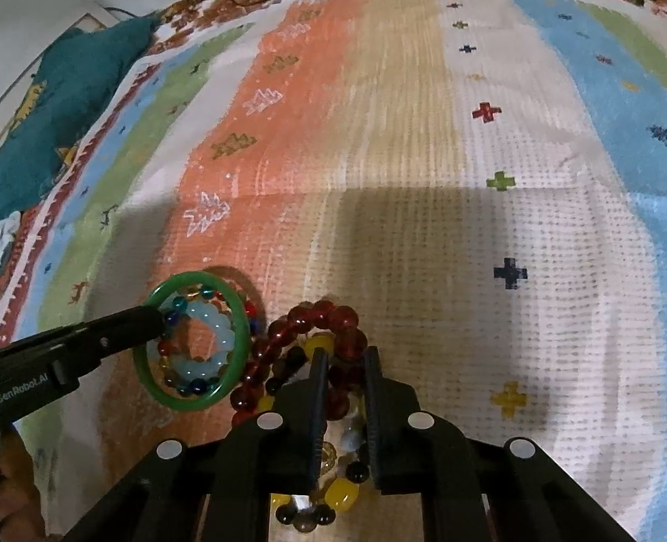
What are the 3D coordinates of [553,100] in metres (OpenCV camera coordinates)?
(0.155, -0.124, 0.171)

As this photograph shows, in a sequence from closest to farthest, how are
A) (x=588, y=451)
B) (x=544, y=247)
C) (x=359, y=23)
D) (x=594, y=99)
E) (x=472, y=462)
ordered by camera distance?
(x=472, y=462)
(x=588, y=451)
(x=544, y=247)
(x=594, y=99)
(x=359, y=23)

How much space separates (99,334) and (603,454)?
232 mm

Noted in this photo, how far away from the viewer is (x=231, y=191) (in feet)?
0.716

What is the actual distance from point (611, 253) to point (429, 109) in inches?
5.85

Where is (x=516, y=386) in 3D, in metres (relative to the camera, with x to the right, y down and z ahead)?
(0.075, 0.048, 0.113)

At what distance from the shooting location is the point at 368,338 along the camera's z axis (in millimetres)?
144

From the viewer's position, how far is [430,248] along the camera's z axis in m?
0.154

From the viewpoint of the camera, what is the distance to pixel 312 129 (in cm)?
22.4

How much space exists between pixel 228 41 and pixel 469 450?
0.548 metres

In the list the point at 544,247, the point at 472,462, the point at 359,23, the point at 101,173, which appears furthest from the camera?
the point at 101,173

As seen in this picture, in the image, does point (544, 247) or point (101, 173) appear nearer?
point (544, 247)

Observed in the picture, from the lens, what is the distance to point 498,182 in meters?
0.157

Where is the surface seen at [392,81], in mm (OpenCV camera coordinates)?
(45, -152, 227)

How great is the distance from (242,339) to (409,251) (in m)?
0.092

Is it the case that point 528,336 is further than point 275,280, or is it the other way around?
point 275,280

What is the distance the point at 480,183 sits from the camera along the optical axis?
16.0 cm

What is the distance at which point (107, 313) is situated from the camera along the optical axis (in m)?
0.208

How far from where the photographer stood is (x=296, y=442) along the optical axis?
7.1 centimetres

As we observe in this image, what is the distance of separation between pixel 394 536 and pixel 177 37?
0.834 m

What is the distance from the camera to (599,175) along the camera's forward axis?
5.37 inches

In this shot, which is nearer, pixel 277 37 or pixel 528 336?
pixel 528 336

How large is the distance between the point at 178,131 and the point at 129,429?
0.281 m
